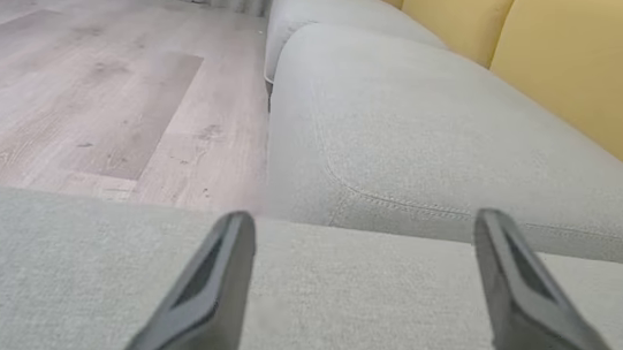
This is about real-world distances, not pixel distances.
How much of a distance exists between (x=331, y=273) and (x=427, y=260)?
8.6 centimetres

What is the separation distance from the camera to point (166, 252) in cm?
34.2

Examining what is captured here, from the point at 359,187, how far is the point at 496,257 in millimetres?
519

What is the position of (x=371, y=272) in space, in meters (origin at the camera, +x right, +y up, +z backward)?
(0.039, -0.063, -0.361)

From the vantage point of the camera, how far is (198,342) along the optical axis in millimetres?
79

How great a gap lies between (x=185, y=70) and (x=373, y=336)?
1.924m

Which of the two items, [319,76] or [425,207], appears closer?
[425,207]

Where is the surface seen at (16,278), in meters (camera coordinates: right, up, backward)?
(-0.148, -0.052, -0.293)

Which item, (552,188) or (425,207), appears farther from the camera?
(552,188)

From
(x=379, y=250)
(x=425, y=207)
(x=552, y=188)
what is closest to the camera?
(x=379, y=250)

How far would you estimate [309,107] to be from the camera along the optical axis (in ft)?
2.835

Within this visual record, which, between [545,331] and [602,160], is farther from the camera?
[602,160]

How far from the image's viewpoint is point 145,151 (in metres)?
1.376

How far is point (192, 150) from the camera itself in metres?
1.435

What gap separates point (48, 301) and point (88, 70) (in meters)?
1.719

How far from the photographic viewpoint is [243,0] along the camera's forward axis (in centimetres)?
354.8

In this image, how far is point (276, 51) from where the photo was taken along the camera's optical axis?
1776mm

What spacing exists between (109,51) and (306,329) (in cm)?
202.8

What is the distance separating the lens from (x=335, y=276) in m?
0.347

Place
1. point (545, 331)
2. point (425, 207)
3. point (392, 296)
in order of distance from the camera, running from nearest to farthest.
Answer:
point (545, 331) < point (392, 296) < point (425, 207)

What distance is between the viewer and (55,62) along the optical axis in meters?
1.843

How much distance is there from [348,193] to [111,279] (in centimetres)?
33.4

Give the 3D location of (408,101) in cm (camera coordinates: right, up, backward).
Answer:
(14.6, 11.1, -84.5)
